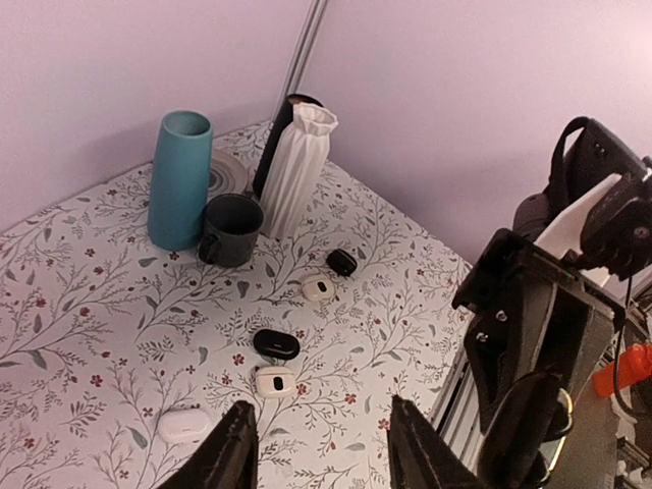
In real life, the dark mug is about 117 millimetres long.
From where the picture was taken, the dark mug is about 555 millimetres away.
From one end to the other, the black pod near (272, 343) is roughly 64 millimetres.
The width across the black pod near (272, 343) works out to 35 millimetres.
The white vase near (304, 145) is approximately 76 millimetres in width.
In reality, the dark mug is 80 millimetres wide.
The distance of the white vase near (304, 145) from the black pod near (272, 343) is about 286 millimetres.
